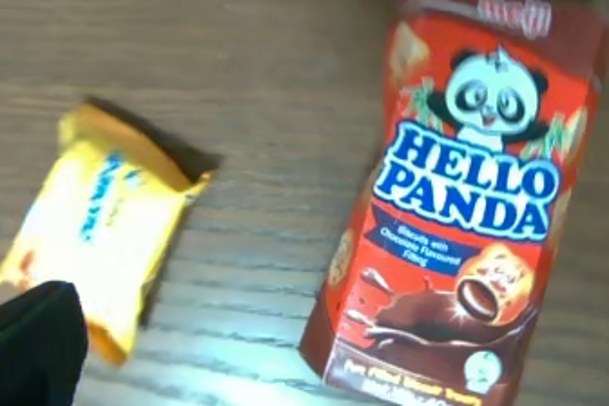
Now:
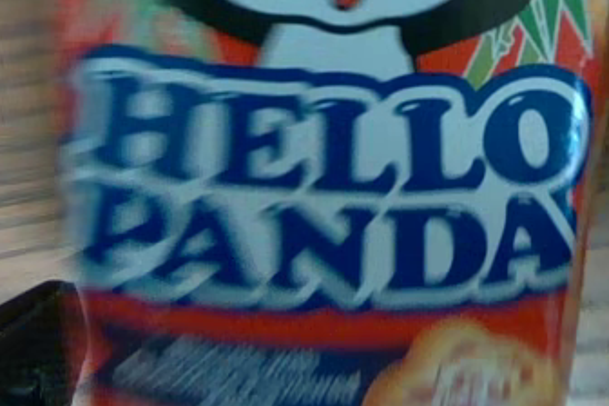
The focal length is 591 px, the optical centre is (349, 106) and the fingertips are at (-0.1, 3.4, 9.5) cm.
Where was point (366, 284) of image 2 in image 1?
[472, 221]
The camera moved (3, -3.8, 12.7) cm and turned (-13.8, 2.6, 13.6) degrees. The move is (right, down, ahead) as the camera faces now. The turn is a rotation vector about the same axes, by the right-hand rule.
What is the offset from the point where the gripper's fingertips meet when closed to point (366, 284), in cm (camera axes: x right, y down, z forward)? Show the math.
Match in image 1: (472, 221)
Lens distortion: small
Without the rotation = (472, 221) rotated by (13.8, -2.6, -13.6) degrees = (449, 50)
Disparity in y = 50 - 284 = -234 px
Pixels from centre = 50 - 106 = -56 px
Depth = (focal length * move down - pixels from centre * move ahead) / disparity = (591 * (-3.8) - (-56) * 12.7) / (-234) = (-2245.8 - (-711.2)) / (-234) = -1534.6 / (-234) = 6.6 cm
Right of the camera = (x - centre x) * depth / focal length = (366 - 349) * 6.6 / 591 = 0.2 cm
Down from the camera = (y - centre y) * depth / focal length = (284 - 106) * 6.6 / 591 = 2.0 cm
From the fingertips = (right, down, depth) - fingertips = (0.2, 2.0, 6.6) - (-0.1, 3.4, 9.5) = (0.3, -1.4, -2.9) cm
Is that point where the fingertips would close? no
